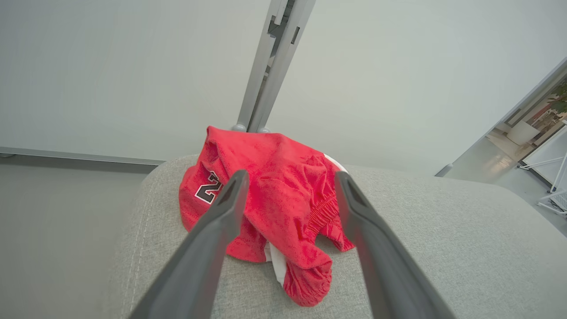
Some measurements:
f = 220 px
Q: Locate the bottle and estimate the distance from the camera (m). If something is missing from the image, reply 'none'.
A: none
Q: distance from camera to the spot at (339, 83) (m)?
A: 0.575 metres.
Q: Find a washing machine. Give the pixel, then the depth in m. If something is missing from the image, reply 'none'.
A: none
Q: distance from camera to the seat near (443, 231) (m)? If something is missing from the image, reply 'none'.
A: 0.332 metres.
